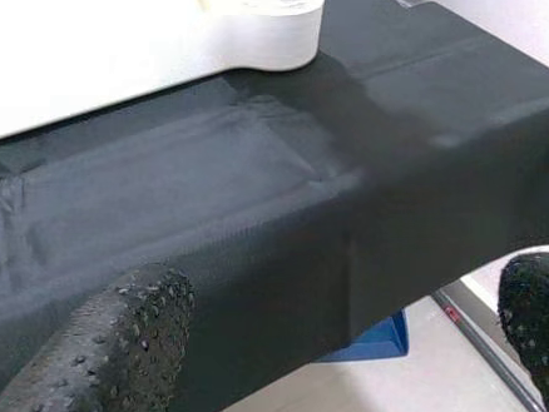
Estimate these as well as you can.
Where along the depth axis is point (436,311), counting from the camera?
Somewhere near 100.6 cm.

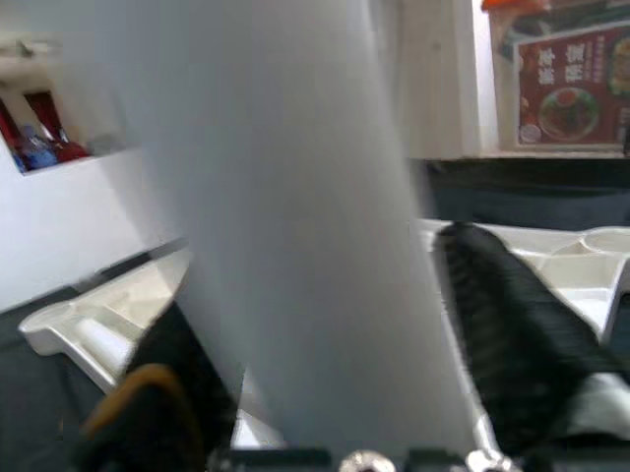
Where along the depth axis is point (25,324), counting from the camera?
Somewhere near 40.4 cm.

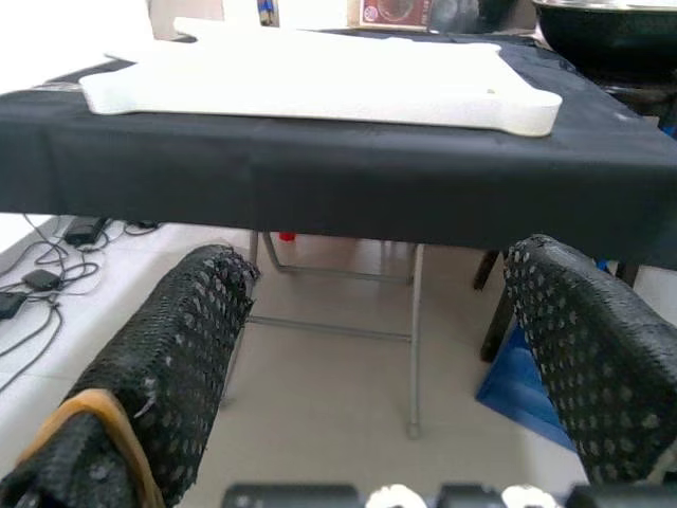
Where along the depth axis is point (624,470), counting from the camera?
Somewhere near 6.3 cm.

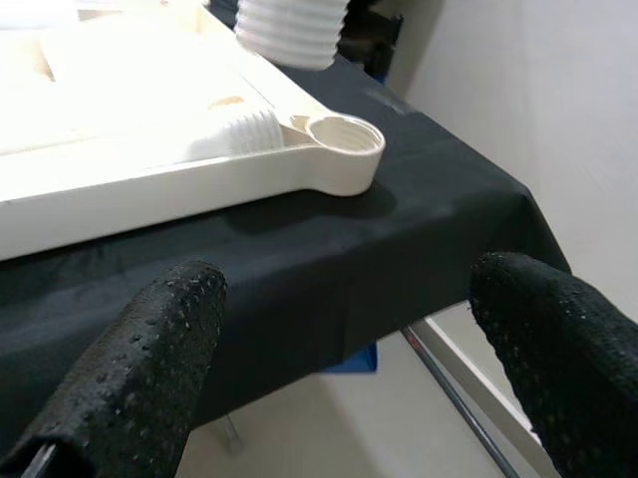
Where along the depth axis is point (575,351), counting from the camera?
Somewhere near 6.6 cm.

